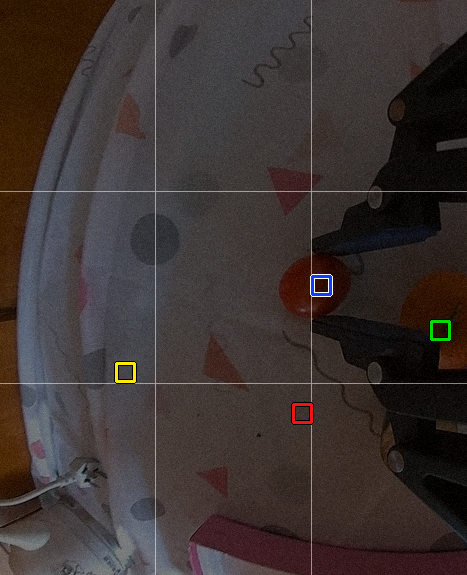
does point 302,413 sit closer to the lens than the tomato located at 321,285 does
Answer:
No
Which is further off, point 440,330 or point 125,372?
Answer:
Point 125,372
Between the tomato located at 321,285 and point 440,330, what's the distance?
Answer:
4.9 cm
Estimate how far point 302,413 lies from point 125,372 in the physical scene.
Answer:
11.5 cm
